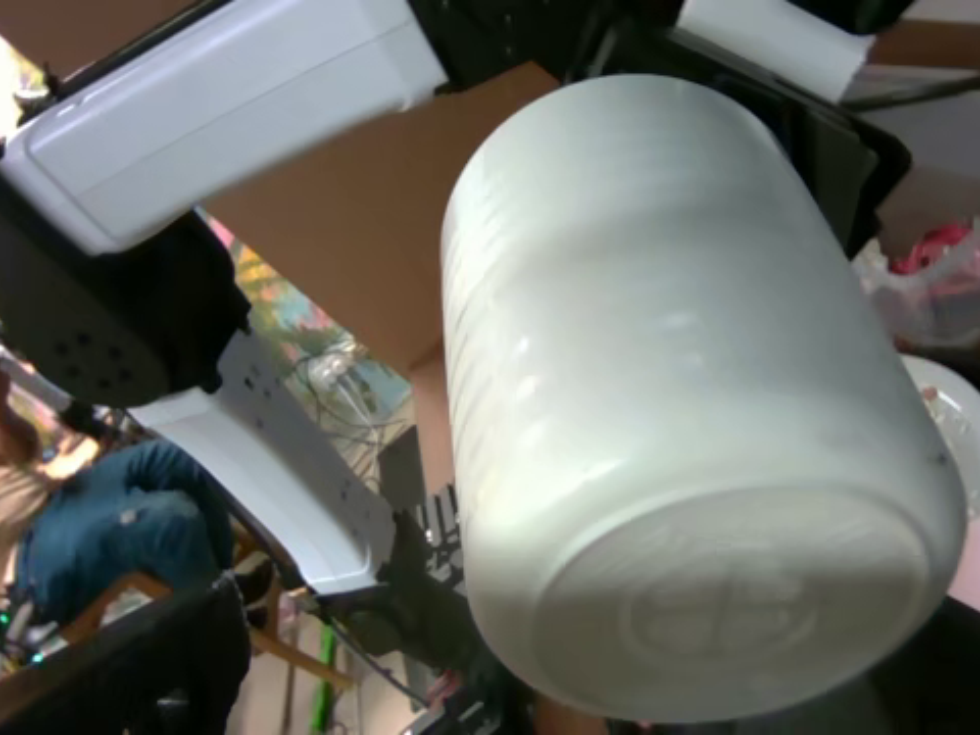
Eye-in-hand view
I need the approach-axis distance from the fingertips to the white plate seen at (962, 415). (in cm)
31 cm
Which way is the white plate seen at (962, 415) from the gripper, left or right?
Right
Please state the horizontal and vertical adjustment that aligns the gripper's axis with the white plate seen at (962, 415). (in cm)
Right 26 cm and down 14 cm
